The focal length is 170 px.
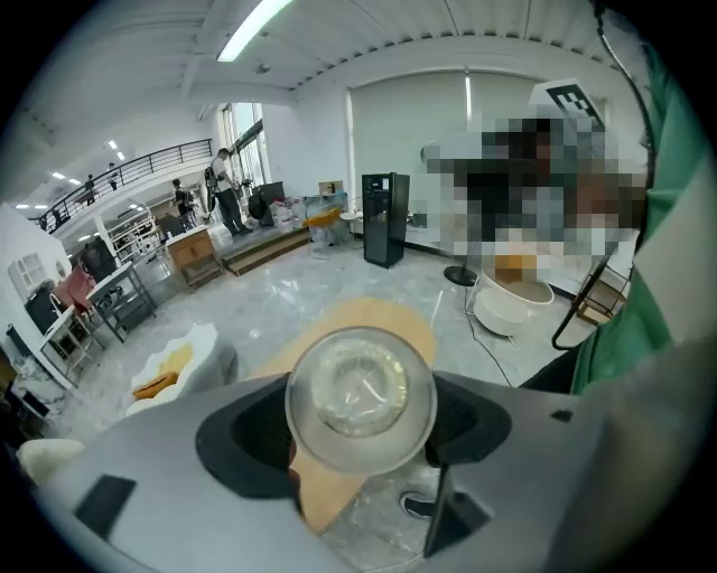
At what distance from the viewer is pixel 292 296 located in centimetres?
174.7

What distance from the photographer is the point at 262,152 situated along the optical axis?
379.7cm

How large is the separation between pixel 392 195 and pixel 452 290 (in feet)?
3.948

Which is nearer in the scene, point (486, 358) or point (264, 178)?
point (486, 358)

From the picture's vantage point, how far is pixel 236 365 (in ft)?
3.484

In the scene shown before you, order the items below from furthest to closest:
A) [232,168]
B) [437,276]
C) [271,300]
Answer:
[232,168]
[437,276]
[271,300]

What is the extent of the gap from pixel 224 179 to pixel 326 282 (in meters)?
2.977

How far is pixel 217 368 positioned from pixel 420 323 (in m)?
1.208

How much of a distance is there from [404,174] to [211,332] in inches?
116.71

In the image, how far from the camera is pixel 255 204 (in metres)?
2.940

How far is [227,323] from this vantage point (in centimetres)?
141.6

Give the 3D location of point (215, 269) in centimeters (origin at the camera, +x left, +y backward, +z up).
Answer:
(225.3, -221.4, 27.6)

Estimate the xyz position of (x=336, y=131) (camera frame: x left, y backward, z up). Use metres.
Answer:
(0.355, -2.229, 2.600)

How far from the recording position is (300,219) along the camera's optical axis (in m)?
3.299

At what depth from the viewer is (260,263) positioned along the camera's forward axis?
2420 millimetres

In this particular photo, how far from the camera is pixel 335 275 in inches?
80.21

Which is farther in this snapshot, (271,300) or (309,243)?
(309,243)

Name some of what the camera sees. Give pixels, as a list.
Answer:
- clear round plastic container [360, 385]
